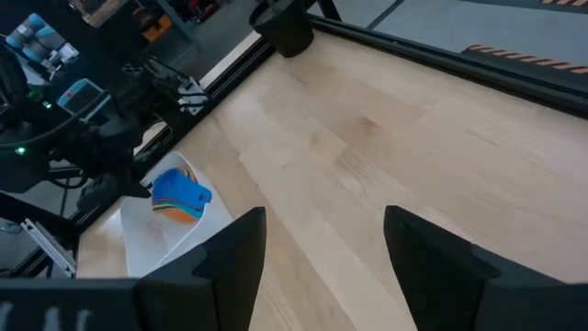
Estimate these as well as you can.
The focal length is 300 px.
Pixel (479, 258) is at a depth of 66 mm.
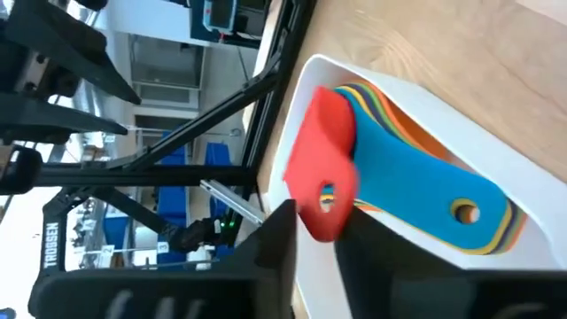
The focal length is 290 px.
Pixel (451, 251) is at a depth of 178 mm.
